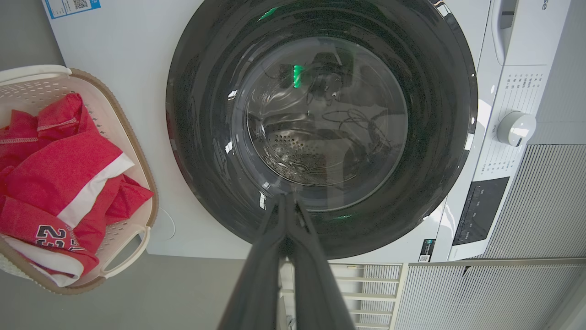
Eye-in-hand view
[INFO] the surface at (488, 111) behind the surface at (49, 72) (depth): 64 mm
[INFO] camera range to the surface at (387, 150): 365 mm
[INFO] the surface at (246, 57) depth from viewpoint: 326 mm
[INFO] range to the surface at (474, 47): 289 mm
